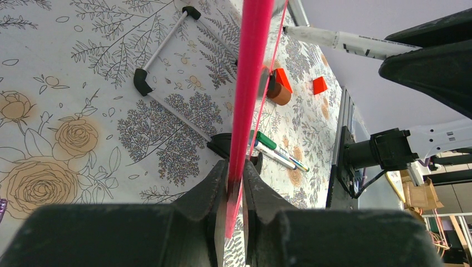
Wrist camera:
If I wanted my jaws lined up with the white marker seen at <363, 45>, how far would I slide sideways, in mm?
70 millimetres to the right.
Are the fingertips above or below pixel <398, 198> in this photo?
Above.
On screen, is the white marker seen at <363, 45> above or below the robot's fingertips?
Above.
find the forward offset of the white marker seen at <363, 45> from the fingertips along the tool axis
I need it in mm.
37 millimetres.
